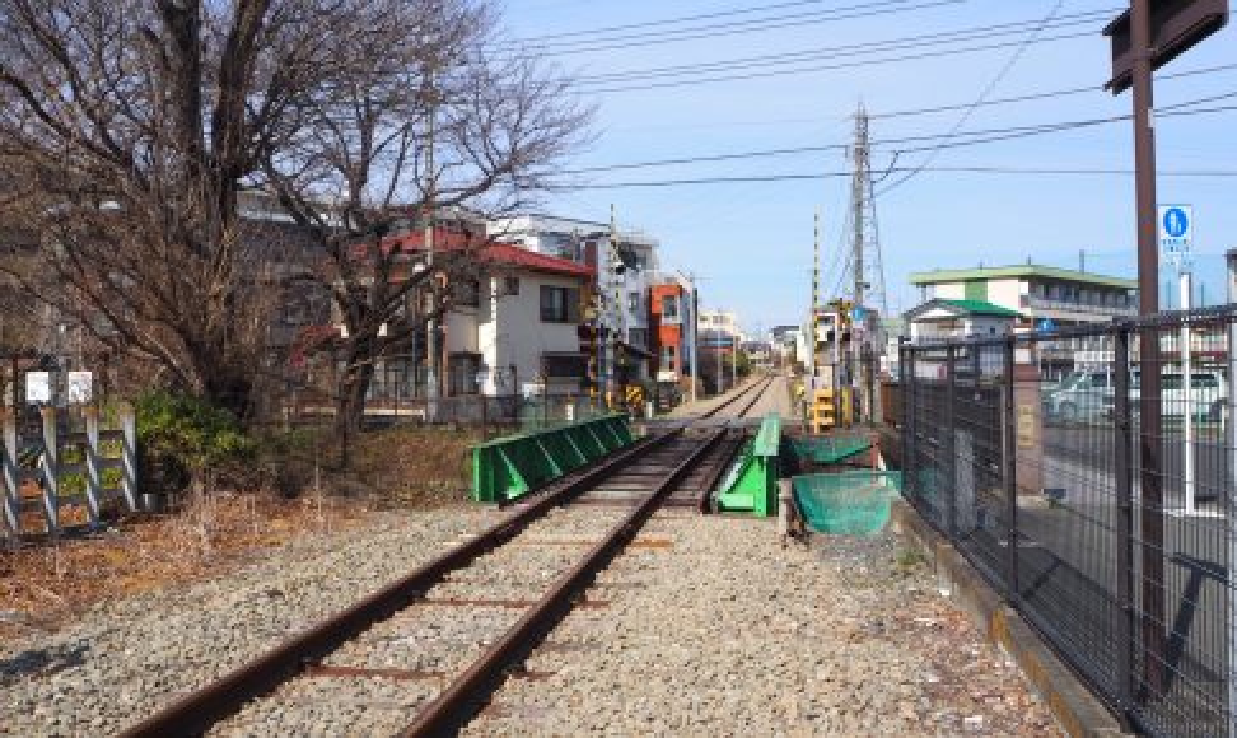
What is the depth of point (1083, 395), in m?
5.69
